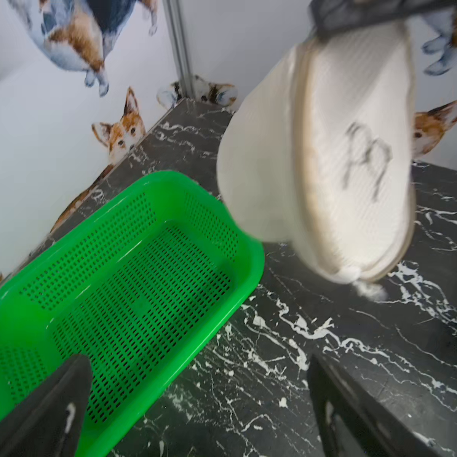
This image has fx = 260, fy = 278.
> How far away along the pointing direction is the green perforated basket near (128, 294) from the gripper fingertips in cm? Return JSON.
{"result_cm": 28.4}
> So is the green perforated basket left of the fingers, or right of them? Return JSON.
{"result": "left"}
